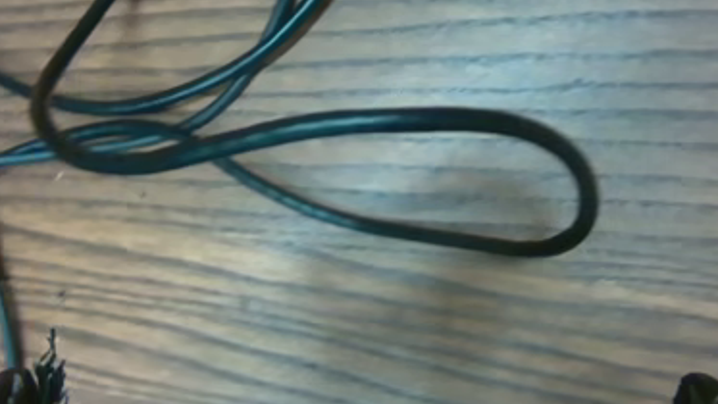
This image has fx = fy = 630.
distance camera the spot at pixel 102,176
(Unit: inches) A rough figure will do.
Roughly 8 inches.

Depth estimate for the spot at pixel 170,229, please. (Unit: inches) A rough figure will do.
About 8 inches.

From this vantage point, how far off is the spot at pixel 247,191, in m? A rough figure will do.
About 0.20 meters from the camera.

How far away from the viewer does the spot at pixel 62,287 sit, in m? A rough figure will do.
0.22 meters, roughly.

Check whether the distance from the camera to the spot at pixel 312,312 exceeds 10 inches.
nope

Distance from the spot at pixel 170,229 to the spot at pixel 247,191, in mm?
30 millimeters

